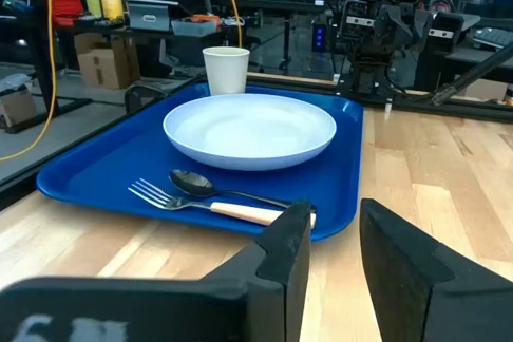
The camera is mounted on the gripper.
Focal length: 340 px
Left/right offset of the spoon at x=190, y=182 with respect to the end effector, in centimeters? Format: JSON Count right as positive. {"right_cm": -13.6}
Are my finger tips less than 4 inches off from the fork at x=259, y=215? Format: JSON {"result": false}
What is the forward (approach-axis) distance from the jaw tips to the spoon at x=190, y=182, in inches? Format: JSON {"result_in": 9.8}
